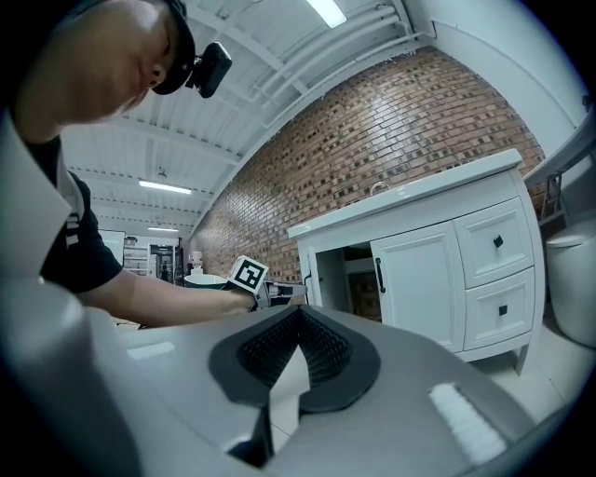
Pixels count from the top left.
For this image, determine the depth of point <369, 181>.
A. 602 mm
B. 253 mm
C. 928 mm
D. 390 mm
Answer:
C. 928 mm
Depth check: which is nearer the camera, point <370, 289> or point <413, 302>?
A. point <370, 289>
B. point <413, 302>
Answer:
B. point <413, 302>
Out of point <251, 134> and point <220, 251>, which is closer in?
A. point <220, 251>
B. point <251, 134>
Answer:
B. point <251, 134>
